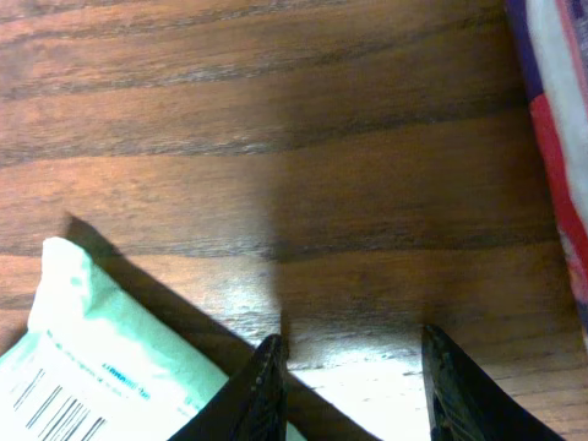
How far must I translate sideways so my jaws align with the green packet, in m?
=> left 0.056 meters
